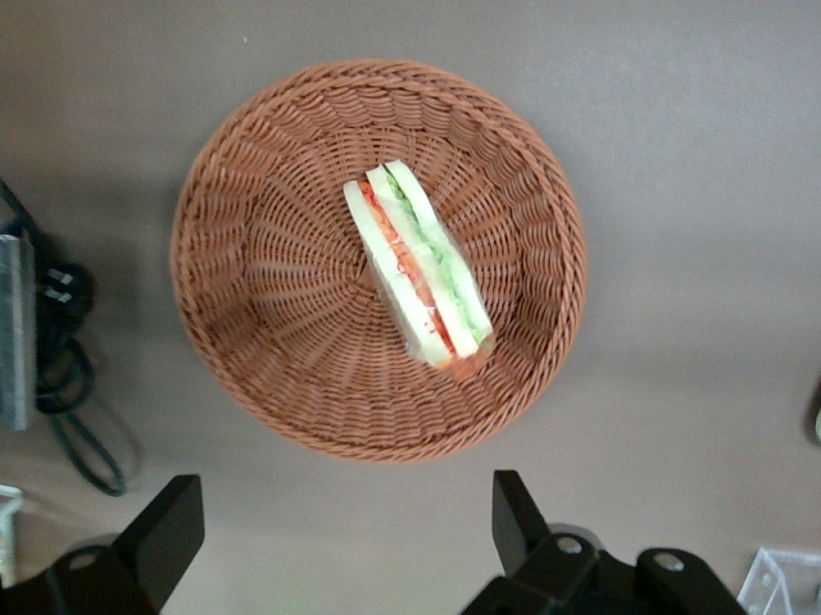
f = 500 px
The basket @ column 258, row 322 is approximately 0.289 m in width.
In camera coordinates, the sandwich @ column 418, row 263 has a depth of 0.304 m.
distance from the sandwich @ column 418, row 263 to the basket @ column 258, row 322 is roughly 0.175 m
